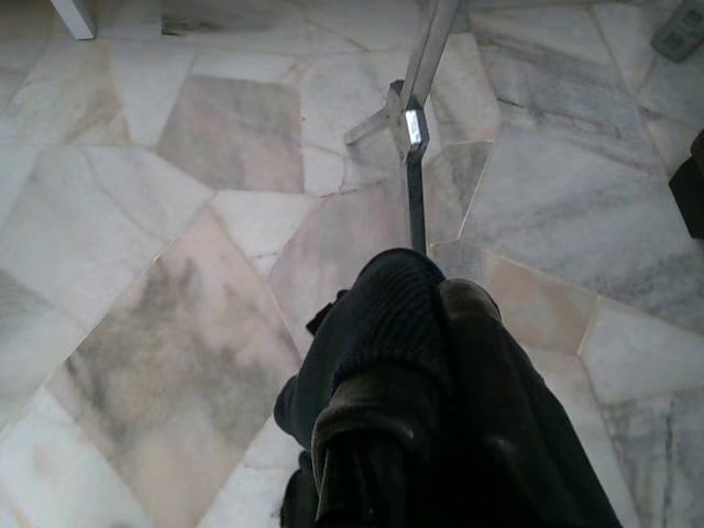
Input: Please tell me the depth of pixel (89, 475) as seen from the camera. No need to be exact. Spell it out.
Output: Sixty-three centimetres.
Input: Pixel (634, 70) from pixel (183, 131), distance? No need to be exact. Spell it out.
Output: Ninety-four centimetres.
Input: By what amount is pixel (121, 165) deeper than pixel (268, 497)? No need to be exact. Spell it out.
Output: Twenty centimetres.
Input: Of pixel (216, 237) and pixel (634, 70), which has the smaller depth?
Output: Pixel (216, 237).
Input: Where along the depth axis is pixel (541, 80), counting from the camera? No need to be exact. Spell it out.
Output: Ninety-two centimetres.
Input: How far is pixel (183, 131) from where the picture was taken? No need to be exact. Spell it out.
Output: Eighty-five centimetres.
